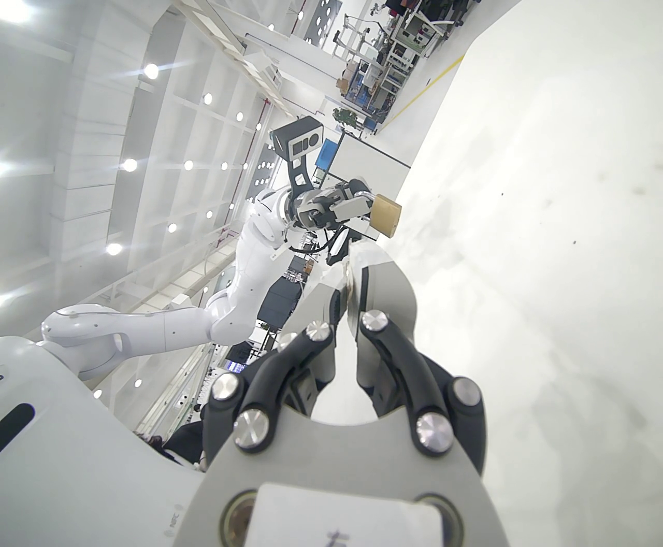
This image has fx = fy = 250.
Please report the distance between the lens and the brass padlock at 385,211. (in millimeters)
270 mm
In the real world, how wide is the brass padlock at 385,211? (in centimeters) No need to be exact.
3 cm
